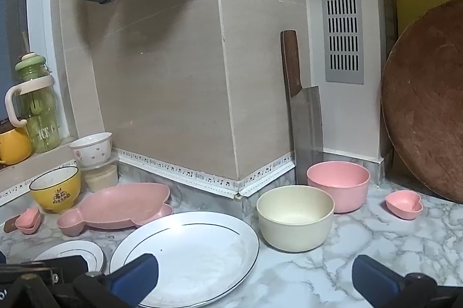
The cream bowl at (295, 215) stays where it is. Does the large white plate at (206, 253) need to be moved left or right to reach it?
right
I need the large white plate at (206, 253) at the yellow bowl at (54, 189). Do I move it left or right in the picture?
left
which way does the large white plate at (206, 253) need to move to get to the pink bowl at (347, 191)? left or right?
right
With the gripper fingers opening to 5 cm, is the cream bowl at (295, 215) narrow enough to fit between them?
no
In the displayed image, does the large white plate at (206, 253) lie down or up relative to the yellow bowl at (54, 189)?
down
